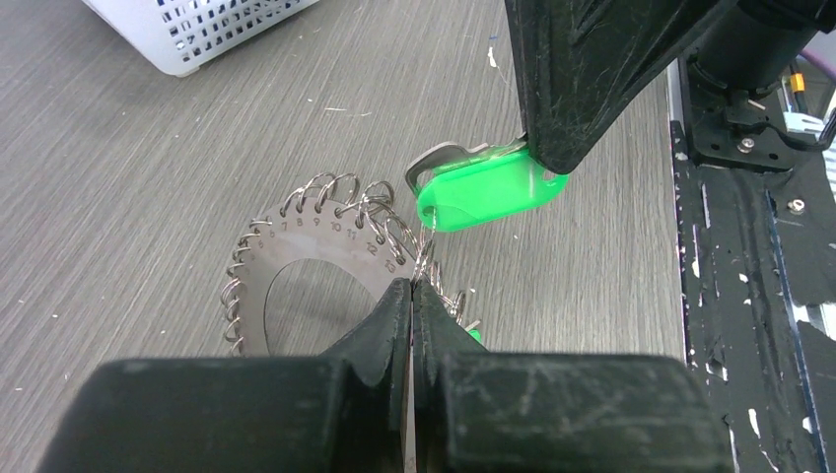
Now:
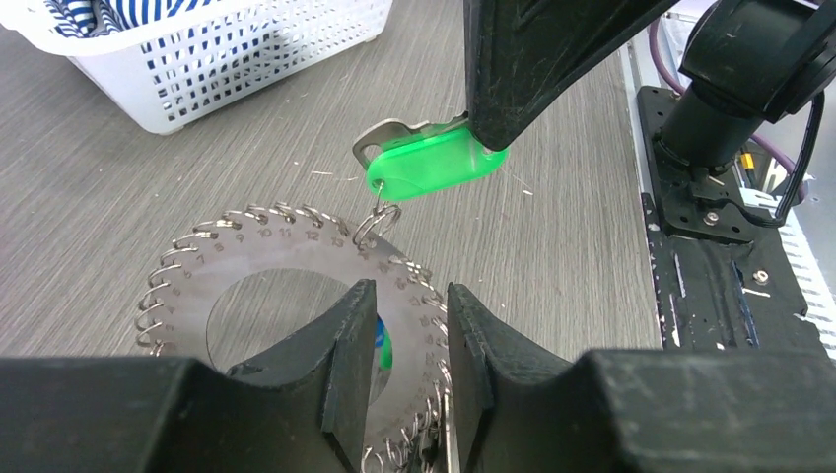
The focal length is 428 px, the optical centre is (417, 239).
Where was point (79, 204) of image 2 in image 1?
[106, 146]
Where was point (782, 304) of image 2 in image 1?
[817, 234]
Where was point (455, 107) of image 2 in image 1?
[474, 36]
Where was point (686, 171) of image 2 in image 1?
[723, 96]
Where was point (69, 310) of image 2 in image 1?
[104, 245]
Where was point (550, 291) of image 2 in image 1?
[565, 222]
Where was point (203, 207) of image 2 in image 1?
[221, 146]
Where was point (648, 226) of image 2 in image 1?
[675, 155]
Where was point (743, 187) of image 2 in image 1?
[789, 112]
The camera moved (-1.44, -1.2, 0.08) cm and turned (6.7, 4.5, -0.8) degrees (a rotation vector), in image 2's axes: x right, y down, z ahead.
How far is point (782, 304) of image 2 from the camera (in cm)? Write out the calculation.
In image 1: (817, 234)
Lens distortion: small
Corrected for the turn = (817, 234) rotated by (-6.7, -4.5, 0.8) degrees = (760, 288)
Shift in x = 760 - 782 = -22 px
Pixels from centre = 760 - 417 = 343 px
Depth = (focal length × move right - pixels from centre × move ahead) / shift = (428 × (-1.44) - 343 × 0.08) / (-22) = (-616.32 - 27.44) / (-22) = -643.76 / (-22) = 29.3 cm
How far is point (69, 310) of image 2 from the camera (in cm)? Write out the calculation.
In image 1: (104, 245)
Lens distortion: small
Corrected for the turn = (104, 245) rotated by (-6.7, -4.5, 0.8) degrees = (46, 292)
Shift in x = 46 - 69 = -23 px
Pixels from centre = 46 - 417 = -371 px
Depth = (focal length × move right - pixels from centre × move ahead) / shift = (428 × (-1.44) - (-371) × 0.08) / (-23) = (-616.32 - (-29.68)) / (-23) = -586.64 / (-23) = 25.5 cm
